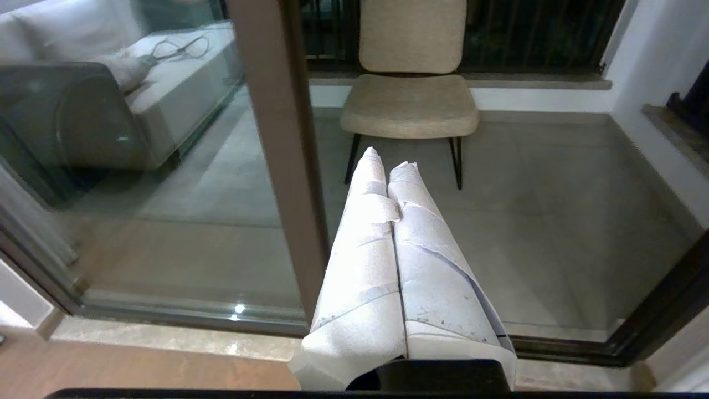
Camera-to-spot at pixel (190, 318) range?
About 1.25 m.
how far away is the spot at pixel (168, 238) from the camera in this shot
About 0.97 m.
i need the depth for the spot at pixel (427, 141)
About 2.19 m.
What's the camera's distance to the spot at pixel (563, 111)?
About 2.22 m.
